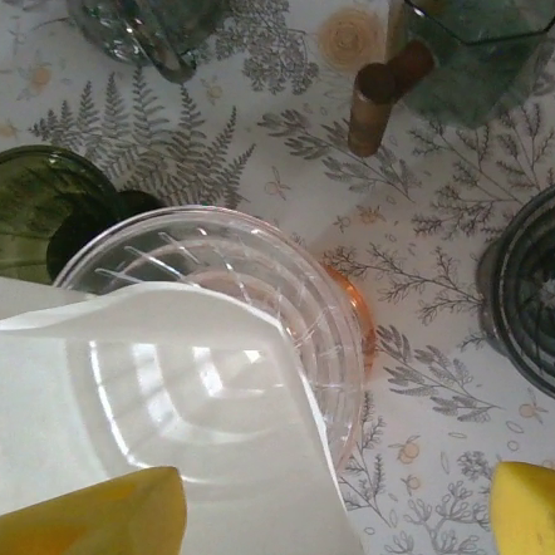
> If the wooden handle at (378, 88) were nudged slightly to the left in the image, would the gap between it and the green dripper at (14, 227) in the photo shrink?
Yes
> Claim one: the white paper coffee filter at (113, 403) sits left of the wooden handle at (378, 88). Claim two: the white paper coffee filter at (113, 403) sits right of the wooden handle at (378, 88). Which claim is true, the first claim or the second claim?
The first claim
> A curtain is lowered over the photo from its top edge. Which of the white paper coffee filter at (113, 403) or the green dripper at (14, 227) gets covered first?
The green dripper
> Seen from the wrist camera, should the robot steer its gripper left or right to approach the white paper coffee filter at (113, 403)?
Left
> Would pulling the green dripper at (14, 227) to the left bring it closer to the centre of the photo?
No
